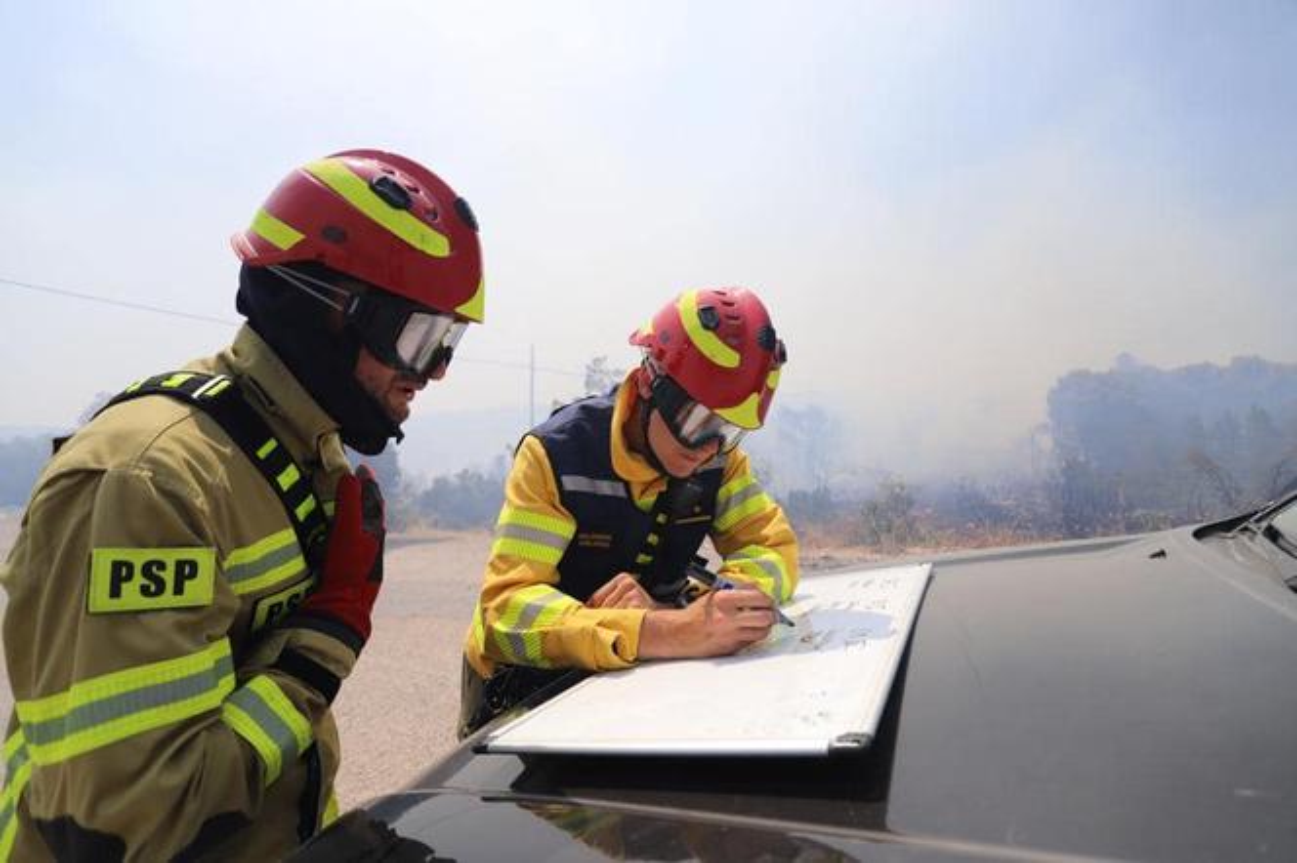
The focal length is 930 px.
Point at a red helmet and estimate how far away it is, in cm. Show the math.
Pixel: (374, 229)
Opposite edges: (266, 200), (481, 258)
Size in the image = sqrt((481 - 266)**2 + (258 - 200)**2) = 223 px
Actual size ~ 26.7 cm
Depth = focal length * actual size / size in the image = 930 * 26.7 / 223 = 111.3 cm
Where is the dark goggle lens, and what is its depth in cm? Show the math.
Pixel: (692, 418)
Opposite edges: (653, 389), (735, 446)
Size in the image = sqrt((735 - 653)**2 + (446 - 389)**2) = 100 px
Actual size ~ 16.4 cm
Depth = focal length * actual size / size in the image = 930 * 16.4 / 100 = 152.5 cm
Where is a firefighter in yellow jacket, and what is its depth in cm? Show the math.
Pixel: (639, 514)
Opposite edges: (467, 733), (768, 315)
Size in the image = sqrt((768 - 467)**2 + (733 - 315)**2) = 515 px
Actual size ~ 84.7 cm
Depth = focal length * actual size / size in the image = 930 * 84.7 / 515 = 153.0 cm
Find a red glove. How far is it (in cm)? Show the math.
Pixel: (352, 557)
Opposite edges: (340, 623), (366, 465)
Size in the image = sqrt((366 - 340)**2 + (623 - 465)**2) = 160 px
Actual size ~ 18.3 cm
Depth = focal length * actual size / size in the image = 930 * 18.3 / 160 = 106.4 cm
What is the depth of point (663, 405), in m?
1.533
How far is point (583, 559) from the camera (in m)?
1.533
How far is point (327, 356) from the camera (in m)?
1.066
